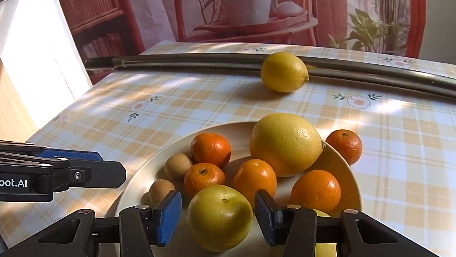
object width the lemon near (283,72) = 5.9 cm
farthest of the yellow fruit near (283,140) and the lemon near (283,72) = the lemon
